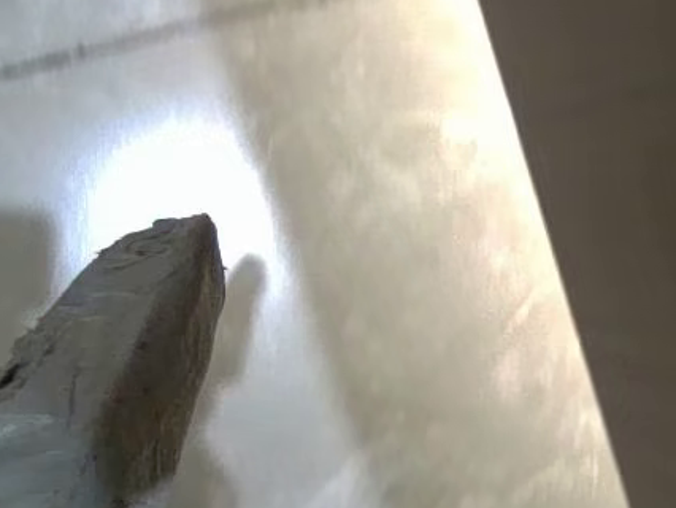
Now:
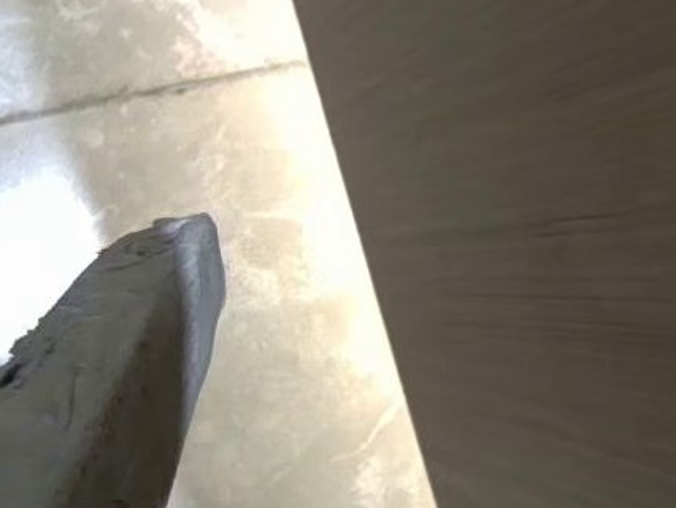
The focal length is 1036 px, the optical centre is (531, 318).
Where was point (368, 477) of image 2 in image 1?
[508, 368]
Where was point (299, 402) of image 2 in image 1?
[440, 297]
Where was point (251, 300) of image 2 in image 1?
[392, 201]
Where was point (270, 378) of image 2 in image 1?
[413, 274]
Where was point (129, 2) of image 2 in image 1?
out of view
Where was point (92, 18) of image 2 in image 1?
out of view
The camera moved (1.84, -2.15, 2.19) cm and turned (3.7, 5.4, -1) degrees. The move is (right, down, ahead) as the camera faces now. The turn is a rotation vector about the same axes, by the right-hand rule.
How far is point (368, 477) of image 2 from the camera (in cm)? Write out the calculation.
Match in image 1: (508, 368)
Lens distortion: small
Corrected for the turn = (508, 368) rotated by (-3.7, -5.4, 1) degrees = (408, 435)
Parallax in y = 435 - 477 = -42 px
Pixels from centre = 435 - 318 = 117 px
Depth = (focal length * move down - pixels from centre * move ahead) / parallax = (1036 * (-2.15) - 117 * 2.19) / (-42) = (-2227.4 - 256.23) / (-42) = -2483.63 / (-42) = 59.1 cm
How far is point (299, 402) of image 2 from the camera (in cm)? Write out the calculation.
Match in image 1: (440, 297)
Lens distortion: small
Corrected for the turn = (440, 297) rotated by (-3.7, -5.4, 1) degrees = (340, 362)
Parallax in x = 340 - 299 = 41 px
Pixels from centre = 340 - 531 = -191 px
Depth = (focal length * move right - pixels from centre * move ahead) / parallax = (1036 * 1.84 - (-191) * 2.19) / 41 = (1906.24 - (-418.29)) / 41 = 2324.53 / 41 = 56.7 cm
